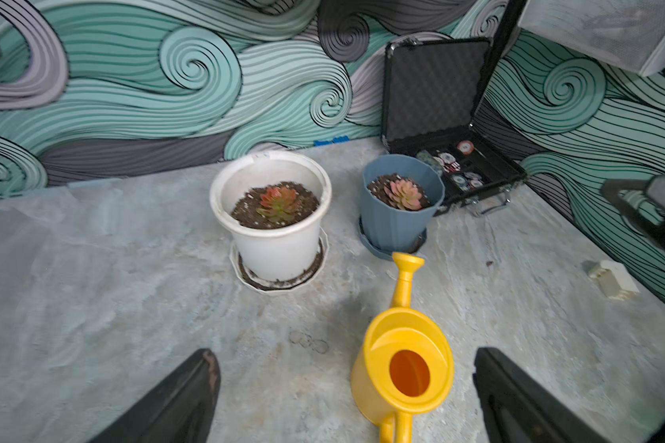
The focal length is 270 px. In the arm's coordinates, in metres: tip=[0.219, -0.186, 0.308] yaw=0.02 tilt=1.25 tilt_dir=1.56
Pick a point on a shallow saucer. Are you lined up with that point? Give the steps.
Shallow saucer: pixel (273, 290)
Going straight down, the gripper lands: below the picture
Error right in the picture ≈ -0.090 m
Error up in the picture ≈ 0.184 m
Picture right, in the arm's axes = (cos(yaw), sin(yaw)) = (cos(0.02), sin(0.02)) = (1.000, 0.020)
Picture up, in the arm's axes = (-sin(yaw), cos(yaw)) = (-0.020, 1.000)
Move = error right × picture right + error up × picture up = -0.090 × (1.000, 0.020) + 0.184 × (-0.020, 1.000) = (-0.094, 0.182) m
Goal = tip + move = (0.219, -0.186) + (-0.094, 0.182) = (0.125, -0.004) m
Length of the move = √((-0.094)² + 0.182²) = 0.205 m
Lined up (within 0.02 m)? 0.205 ≥ 0.02, so no
